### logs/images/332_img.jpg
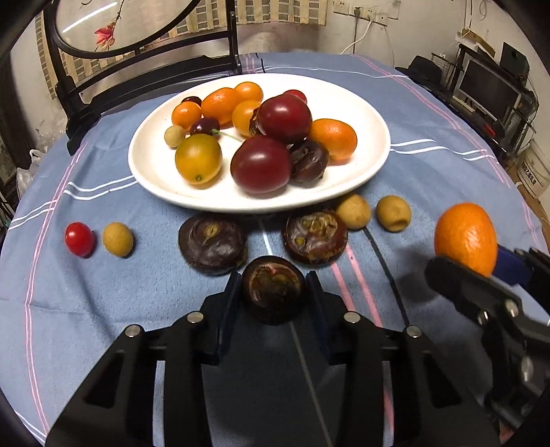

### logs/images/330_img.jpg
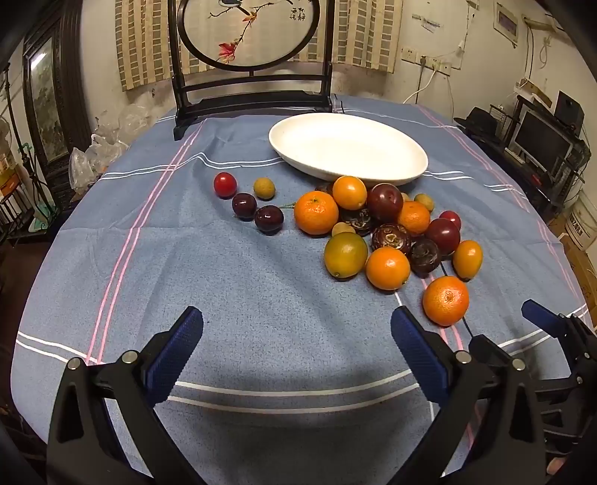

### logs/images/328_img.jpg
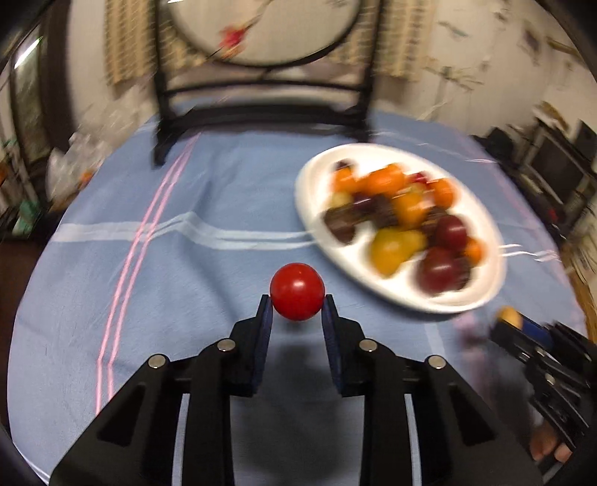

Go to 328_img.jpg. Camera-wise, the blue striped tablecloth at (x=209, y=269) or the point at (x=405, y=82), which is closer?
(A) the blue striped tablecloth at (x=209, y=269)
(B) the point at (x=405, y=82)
A
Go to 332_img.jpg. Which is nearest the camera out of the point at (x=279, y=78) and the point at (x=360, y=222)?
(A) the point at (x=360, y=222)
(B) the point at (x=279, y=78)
A
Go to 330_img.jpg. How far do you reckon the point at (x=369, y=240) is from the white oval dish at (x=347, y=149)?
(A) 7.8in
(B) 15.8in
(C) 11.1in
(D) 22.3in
A
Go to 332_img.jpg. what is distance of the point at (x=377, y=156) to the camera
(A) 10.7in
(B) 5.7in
B
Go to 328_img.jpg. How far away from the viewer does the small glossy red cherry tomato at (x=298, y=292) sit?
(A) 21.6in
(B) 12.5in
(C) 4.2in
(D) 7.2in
C
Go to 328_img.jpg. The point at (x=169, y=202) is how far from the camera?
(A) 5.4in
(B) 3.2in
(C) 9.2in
C
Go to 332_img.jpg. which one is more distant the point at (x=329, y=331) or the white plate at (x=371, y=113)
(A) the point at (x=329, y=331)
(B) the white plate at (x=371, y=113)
B
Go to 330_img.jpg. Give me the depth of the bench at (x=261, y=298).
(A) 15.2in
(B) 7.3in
B
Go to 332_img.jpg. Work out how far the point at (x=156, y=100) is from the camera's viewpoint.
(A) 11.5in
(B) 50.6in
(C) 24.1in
A
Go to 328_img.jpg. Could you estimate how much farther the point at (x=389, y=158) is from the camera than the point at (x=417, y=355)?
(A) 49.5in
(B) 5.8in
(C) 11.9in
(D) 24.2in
B
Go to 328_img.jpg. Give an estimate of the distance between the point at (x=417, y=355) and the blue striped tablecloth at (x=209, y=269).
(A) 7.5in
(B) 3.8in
A
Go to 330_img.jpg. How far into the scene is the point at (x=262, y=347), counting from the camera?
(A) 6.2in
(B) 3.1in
A
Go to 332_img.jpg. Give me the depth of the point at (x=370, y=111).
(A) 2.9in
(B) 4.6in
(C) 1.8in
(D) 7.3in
D
